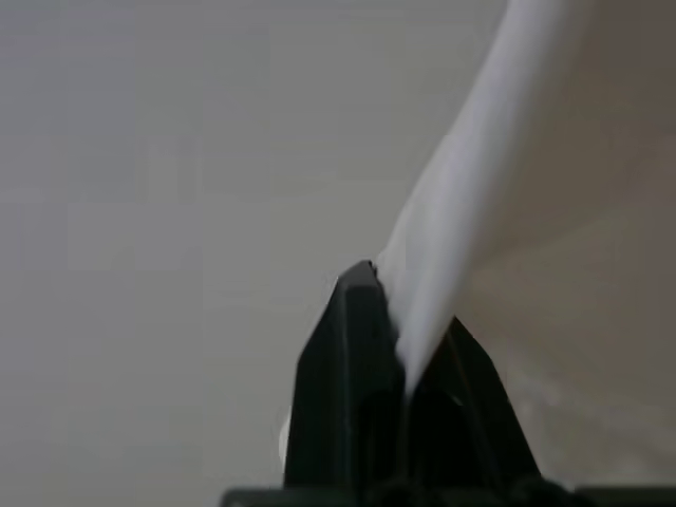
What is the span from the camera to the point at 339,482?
7.1 centimetres

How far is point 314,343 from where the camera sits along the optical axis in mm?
77

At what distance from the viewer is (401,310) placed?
2.79 inches

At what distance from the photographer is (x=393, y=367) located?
0.068 m

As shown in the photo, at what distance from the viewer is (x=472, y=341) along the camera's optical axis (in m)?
0.069

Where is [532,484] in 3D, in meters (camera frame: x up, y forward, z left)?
(-0.032, 0.057, -0.027)

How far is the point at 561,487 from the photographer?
0.182 ft

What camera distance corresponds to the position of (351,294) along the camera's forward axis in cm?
7.2

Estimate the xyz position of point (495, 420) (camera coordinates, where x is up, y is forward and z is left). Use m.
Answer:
(-0.027, 0.066, -0.025)

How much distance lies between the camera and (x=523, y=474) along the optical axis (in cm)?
6.0

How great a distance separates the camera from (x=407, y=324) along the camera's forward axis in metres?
0.070
